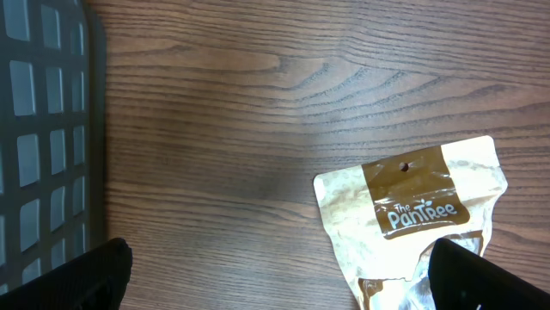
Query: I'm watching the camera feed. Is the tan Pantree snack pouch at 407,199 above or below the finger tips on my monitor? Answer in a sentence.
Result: The tan Pantree snack pouch at 407,199 appears above the finger tips in the 2D image.
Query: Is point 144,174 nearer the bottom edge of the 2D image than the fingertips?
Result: No.
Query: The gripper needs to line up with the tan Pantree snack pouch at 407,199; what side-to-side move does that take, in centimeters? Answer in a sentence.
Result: Lining my fingers up with the tan Pantree snack pouch at 407,199 takes a sideways move of 11.8 cm to the right.
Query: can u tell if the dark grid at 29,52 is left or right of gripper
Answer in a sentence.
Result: Horizontally, the dark grid at 29,52 is offset from the gripper to the left.
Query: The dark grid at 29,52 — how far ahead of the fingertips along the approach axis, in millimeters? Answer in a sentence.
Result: Only counting the approach direction, the dark grid at 29,52 is forward of the fingertip plane by 76 mm.
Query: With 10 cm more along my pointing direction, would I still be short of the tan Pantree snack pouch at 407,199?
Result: Yes.
